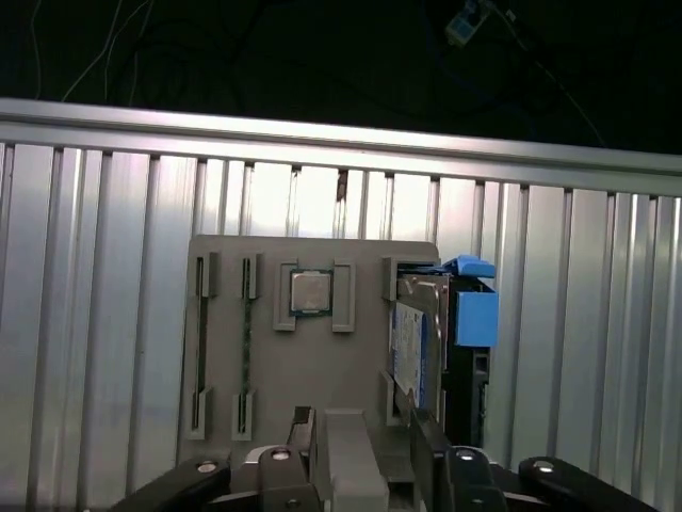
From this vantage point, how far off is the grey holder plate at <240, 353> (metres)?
0.346 m

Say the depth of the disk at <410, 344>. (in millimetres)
271 mm

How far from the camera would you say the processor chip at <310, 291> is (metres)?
0.341 m

